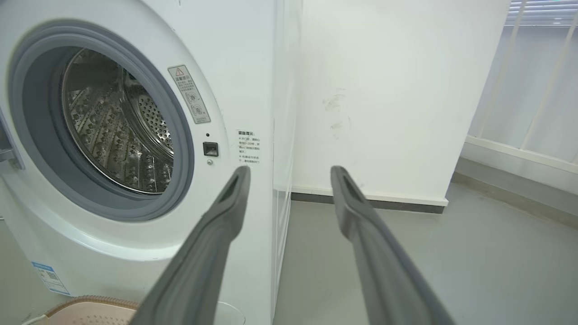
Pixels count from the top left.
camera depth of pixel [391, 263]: 2.7 in
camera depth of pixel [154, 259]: 17.1 in
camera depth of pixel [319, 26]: 30.7 in
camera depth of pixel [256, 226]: 14.6 in
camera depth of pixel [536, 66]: 40.5 in
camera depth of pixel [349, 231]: 3.5 in
